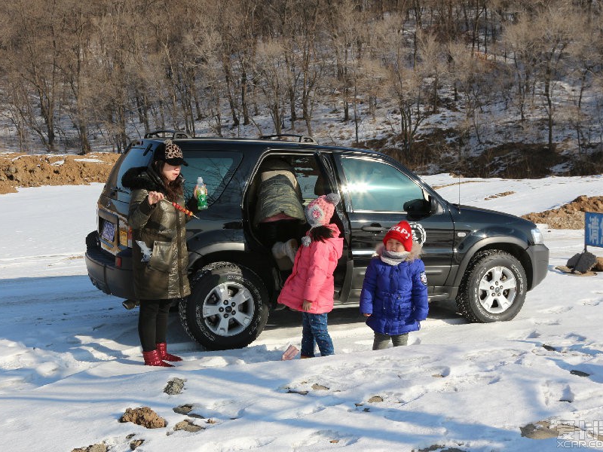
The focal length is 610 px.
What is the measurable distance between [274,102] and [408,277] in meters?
45.4

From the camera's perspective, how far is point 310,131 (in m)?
49.2

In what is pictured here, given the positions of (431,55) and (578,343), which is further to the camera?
(431,55)

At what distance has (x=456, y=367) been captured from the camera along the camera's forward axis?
4159 millimetres

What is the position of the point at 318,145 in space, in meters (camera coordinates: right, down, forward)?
(0.17, -0.79, 5.97)

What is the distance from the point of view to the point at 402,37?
183 ft

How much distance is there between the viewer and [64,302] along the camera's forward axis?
24.1 feet

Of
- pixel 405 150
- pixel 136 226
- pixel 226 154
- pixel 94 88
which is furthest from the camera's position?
pixel 94 88

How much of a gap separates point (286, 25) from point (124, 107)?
17.6 meters

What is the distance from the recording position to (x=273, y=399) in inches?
146

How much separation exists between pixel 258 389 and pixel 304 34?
59.1 metres

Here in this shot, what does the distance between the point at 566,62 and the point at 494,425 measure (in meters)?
49.9

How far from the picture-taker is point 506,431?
3.19 meters

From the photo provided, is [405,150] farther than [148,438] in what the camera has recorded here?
Yes

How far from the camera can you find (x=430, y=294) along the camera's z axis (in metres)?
6.14

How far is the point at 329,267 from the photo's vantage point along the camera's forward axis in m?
5.02

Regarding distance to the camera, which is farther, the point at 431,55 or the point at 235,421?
the point at 431,55

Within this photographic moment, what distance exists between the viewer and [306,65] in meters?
52.3

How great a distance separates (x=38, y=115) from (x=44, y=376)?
69.5 meters

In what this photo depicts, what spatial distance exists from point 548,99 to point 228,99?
2940 centimetres

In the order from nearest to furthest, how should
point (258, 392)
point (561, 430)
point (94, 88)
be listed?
point (561, 430) → point (258, 392) → point (94, 88)

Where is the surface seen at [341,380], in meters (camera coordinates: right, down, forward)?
(0.27, 1.02, 4.02)

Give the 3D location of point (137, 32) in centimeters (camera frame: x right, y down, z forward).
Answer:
(-1742, -2054, 6433)
